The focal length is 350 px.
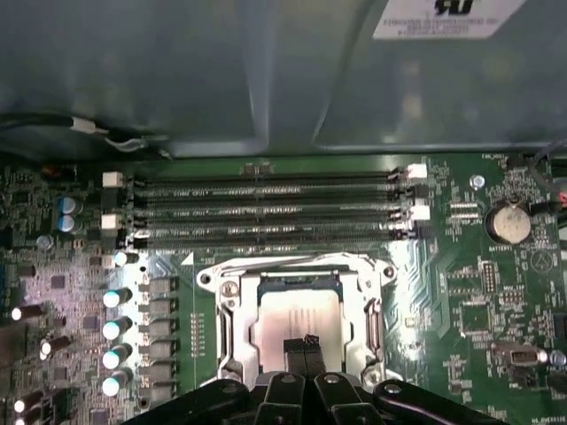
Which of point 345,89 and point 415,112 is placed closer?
point 345,89

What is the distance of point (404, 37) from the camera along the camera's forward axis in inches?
3.45

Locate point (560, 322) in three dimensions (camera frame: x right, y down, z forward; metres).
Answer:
(0.145, 0.056, 0.181)

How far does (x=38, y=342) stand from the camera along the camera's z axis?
174 mm

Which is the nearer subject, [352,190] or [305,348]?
[305,348]

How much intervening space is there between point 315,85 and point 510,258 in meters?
0.149

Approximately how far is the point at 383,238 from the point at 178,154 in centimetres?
11.6

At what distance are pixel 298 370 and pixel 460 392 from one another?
0.101 m

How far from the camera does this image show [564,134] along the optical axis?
0.564 feet

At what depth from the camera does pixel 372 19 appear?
8.0cm

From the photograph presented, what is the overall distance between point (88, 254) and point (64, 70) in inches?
4.15

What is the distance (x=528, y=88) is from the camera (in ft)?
0.391

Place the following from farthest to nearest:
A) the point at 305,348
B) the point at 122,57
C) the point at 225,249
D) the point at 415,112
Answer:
the point at 225,249 > the point at 305,348 > the point at 415,112 > the point at 122,57

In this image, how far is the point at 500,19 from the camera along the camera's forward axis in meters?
0.081

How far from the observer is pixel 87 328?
0.575ft

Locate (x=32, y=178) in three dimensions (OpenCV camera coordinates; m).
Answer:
(-0.130, -0.020, 0.182)

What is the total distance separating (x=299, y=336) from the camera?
0.171 meters
